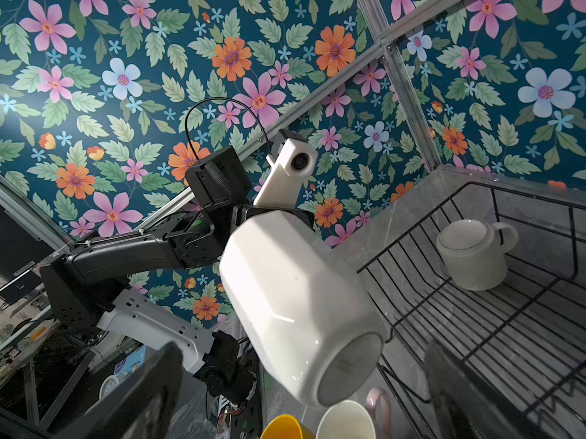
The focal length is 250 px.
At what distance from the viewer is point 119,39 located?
59.7 cm

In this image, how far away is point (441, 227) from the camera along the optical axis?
58.7 centimetres

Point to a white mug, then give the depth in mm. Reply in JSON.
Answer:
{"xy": [473, 254], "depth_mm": 373}

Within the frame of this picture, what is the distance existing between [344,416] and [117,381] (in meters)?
0.90

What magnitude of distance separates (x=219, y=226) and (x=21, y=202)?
0.71m

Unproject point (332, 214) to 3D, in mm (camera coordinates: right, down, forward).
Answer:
(133, -17, 817)

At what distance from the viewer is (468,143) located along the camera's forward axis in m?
0.64

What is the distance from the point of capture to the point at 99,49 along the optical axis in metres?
0.60

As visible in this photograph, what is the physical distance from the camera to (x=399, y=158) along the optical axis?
0.80 meters

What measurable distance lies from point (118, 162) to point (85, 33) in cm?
28.4

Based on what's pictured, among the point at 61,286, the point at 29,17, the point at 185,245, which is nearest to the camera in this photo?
the point at 185,245

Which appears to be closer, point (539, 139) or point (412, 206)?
point (539, 139)

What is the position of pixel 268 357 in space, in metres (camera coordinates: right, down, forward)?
(-0.013, 0.071, 0.138)

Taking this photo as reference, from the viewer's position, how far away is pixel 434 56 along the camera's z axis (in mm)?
576

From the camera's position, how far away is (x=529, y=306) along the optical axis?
368mm

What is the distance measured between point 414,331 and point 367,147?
51.6 centimetres

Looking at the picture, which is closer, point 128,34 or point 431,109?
point 128,34

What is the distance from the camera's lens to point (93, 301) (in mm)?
414
